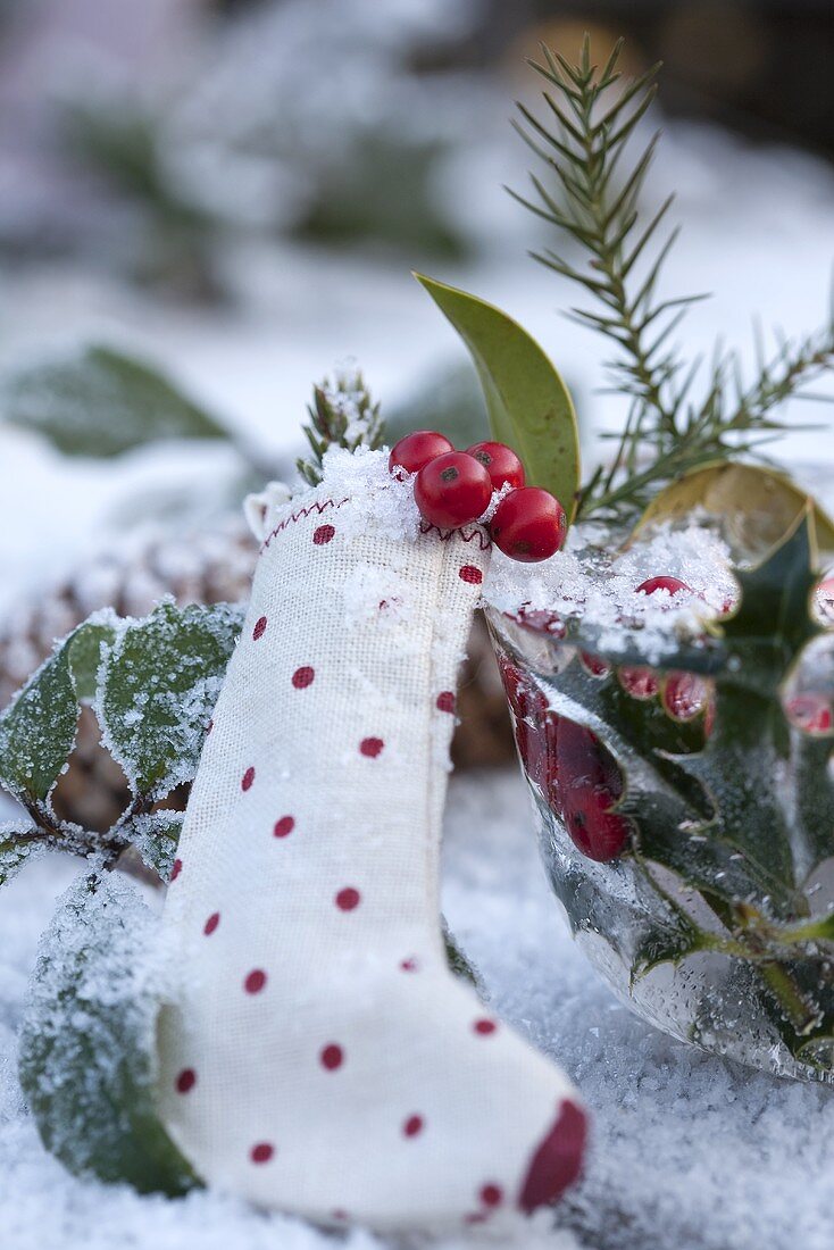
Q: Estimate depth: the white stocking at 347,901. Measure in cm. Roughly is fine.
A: 23
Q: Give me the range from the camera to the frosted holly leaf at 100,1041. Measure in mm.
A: 231
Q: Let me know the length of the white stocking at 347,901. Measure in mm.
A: 93
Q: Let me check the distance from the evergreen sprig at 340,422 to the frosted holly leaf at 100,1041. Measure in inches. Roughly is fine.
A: 4
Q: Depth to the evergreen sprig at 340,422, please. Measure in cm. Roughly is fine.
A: 28
